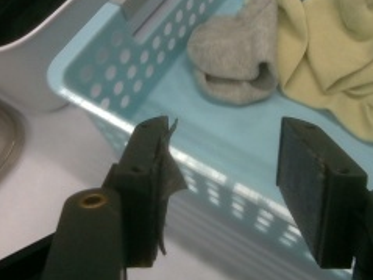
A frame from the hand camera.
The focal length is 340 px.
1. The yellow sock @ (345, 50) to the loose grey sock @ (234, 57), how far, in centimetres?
8.1 centimetres
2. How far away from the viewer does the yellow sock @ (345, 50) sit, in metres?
0.249 metres
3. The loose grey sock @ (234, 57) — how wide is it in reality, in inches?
2.6 inches
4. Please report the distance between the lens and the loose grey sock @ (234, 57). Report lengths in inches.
10.0 inches
